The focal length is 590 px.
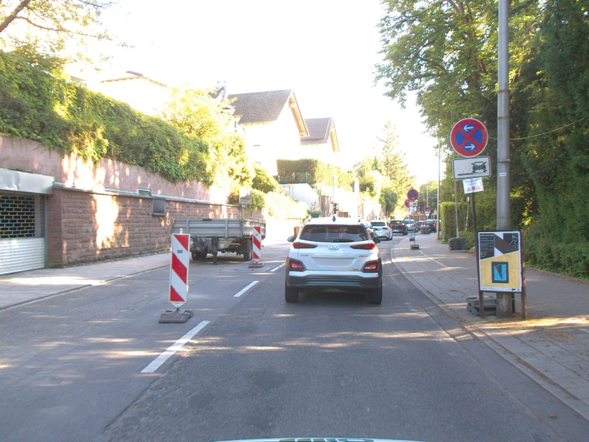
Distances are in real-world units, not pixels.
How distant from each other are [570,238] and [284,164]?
49.2 metres

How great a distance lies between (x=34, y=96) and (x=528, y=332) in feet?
52.3

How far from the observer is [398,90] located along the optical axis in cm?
2797

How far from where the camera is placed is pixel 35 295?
38.3 ft

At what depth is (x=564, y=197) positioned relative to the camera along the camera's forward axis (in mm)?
15481

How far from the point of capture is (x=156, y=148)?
26987mm

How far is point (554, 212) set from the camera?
15.9 m

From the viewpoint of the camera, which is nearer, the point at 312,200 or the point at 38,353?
the point at 38,353

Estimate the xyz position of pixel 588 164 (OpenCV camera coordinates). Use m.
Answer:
(5.82, -1.07, 11.76)

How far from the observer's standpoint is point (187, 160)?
3120 cm

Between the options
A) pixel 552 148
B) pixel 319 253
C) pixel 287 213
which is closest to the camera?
pixel 319 253

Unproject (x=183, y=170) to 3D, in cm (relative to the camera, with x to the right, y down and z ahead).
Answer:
(-571, -248, 3064)

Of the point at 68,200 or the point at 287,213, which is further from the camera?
the point at 287,213

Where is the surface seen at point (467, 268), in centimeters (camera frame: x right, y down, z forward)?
(498, 131, 1714)

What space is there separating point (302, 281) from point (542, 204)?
32.2 feet

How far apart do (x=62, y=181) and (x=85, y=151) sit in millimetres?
1979

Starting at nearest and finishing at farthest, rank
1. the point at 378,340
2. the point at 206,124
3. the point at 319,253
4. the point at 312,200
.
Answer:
the point at 378,340, the point at 319,253, the point at 206,124, the point at 312,200

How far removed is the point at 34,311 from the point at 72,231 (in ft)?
29.3

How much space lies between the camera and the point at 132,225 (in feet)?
75.5

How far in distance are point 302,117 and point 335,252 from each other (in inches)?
2451

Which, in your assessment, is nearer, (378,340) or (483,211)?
(378,340)

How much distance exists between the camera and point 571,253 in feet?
44.7

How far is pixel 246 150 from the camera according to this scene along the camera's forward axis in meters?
53.3
